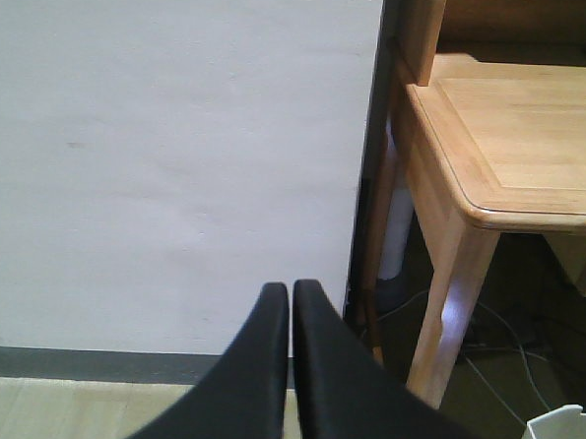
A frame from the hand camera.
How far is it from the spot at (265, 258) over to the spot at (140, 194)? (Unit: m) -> 0.251 m
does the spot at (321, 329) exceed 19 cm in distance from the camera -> no
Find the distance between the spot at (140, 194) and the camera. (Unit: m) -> 0.820 m
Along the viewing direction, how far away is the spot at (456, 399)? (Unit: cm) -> 116.8 cm
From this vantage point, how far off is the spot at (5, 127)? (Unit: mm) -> 746 mm
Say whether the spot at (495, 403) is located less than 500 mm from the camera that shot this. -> no
